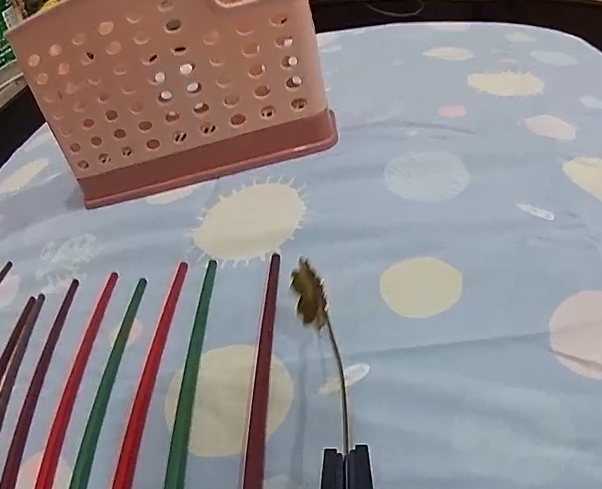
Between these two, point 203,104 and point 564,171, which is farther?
point 203,104

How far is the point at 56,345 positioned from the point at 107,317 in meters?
0.033

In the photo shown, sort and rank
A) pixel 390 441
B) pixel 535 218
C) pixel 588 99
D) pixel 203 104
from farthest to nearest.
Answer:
pixel 588 99, pixel 203 104, pixel 535 218, pixel 390 441

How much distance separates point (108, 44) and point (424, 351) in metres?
0.241

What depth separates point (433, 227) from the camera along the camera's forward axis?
225 mm

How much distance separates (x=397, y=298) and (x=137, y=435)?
121mm

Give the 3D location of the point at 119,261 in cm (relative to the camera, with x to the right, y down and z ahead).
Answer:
(-10.5, 0.6, 26.4)

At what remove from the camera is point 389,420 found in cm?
15.5

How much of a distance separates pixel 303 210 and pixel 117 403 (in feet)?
0.446

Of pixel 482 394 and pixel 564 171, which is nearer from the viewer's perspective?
pixel 482 394

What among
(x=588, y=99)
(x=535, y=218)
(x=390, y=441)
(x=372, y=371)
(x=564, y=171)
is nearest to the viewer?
(x=390, y=441)

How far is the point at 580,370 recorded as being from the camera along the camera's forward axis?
0.150 meters

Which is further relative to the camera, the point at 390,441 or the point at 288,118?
the point at 288,118

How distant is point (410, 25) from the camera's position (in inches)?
20.31

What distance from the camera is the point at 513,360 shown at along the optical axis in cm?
16.0

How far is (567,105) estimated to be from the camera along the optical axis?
1.005 ft

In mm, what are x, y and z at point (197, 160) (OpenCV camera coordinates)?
(-67, -56, 303)

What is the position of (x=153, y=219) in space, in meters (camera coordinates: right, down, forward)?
(-0.092, -0.018, 0.289)

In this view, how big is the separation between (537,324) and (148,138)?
24.7 centimetres

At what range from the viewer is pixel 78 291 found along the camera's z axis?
0.835 feet

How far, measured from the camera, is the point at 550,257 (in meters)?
0.195

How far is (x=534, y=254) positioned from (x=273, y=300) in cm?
12.0

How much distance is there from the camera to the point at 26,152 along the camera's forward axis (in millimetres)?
490
